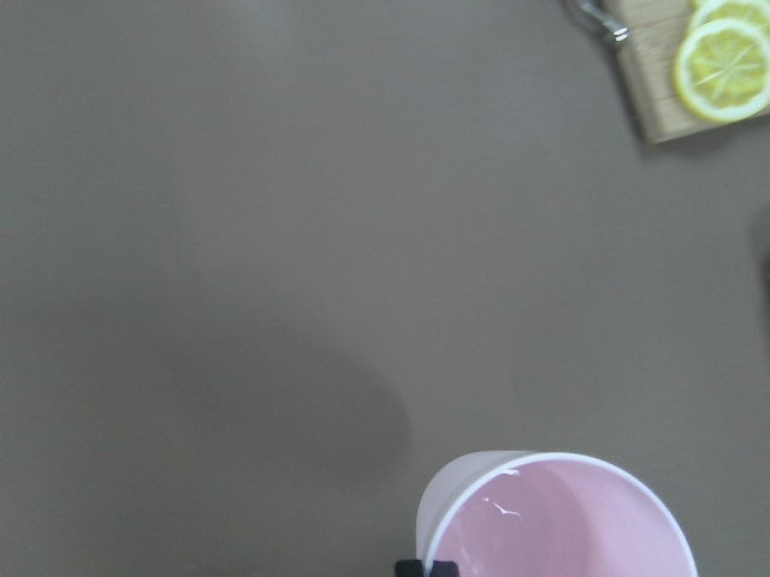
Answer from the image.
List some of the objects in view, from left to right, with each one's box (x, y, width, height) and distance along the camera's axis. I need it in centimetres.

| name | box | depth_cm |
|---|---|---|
| wooden cutting board | [604, 0, 114, 143] | 32.0 |
| lemon slice | [673, 18, 97, 105] | 31.0 |

